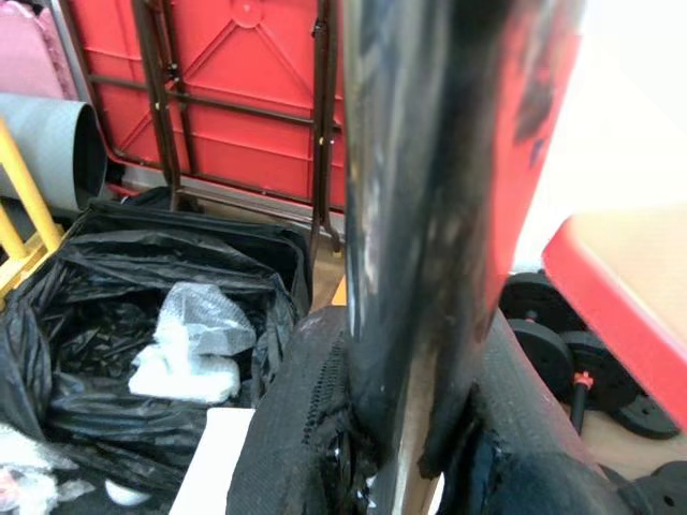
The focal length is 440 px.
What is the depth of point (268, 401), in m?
0.06
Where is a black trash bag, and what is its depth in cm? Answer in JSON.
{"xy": [79, 319], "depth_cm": 84.5}
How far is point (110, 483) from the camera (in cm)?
78.5
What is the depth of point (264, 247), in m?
0.89
